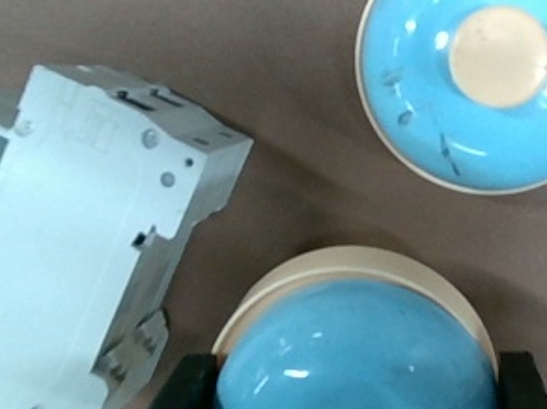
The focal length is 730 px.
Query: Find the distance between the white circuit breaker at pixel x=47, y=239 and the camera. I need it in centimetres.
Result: 16.9 cm.
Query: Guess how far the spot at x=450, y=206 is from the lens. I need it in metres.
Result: 0.181 m.
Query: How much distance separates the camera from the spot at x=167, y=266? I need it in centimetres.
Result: 19.0 cm.
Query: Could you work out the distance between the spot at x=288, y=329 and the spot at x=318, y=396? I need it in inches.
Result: 0.6 in.
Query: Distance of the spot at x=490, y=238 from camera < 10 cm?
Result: No.
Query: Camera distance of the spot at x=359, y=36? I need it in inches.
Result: 6.6 in.
